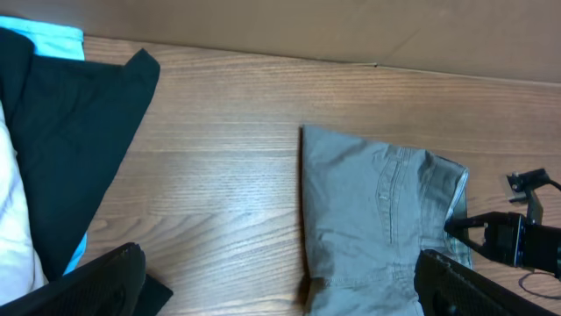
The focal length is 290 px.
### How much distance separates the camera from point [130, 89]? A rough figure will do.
385 millimetres.

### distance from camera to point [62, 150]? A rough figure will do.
348 millimetres.

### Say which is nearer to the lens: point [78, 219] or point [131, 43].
Point [78, 219].

